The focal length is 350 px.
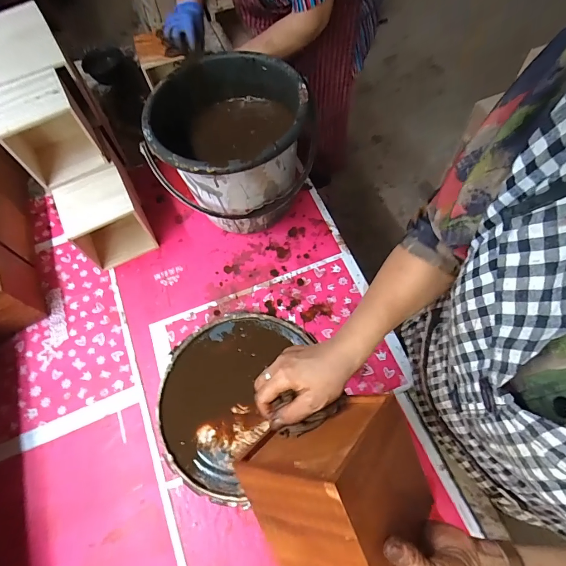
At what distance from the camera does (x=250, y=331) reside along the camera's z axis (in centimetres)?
63.5

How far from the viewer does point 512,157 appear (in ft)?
0.862

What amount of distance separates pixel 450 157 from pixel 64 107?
1690 millimetres

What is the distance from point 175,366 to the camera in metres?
0.610

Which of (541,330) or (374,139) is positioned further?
(374,139)

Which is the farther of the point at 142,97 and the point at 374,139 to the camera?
the point at 374,139

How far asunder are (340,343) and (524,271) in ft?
0.624

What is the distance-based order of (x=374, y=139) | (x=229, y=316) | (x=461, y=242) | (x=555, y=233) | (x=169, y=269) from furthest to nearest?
(x=374, y=139) > (x=169, y=269) > (x=229, y=316) > (x=461, y=242) > (x=555, y=233)

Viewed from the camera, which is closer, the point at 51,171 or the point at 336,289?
the point at 336,289

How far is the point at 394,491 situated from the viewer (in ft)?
1.034

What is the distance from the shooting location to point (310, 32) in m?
0.745

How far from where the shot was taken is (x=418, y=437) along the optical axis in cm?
53.7

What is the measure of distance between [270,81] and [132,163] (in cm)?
41.7

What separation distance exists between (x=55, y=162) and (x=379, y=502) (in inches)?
32.85

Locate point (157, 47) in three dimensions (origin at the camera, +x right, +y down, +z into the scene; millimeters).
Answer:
(-291, -543, 815)

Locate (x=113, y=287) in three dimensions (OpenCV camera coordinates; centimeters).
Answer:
(-34.1, 0.9, 70.1)

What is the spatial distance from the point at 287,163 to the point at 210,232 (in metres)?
0.246

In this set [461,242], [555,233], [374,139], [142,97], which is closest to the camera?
[555,233]

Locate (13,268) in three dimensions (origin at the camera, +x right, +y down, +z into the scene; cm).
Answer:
(-50.1, -2.6, 64.9)

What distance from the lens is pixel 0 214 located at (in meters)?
0.682

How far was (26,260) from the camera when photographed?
2.287 ft

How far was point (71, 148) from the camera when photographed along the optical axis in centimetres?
72.2

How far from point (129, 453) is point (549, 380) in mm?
585
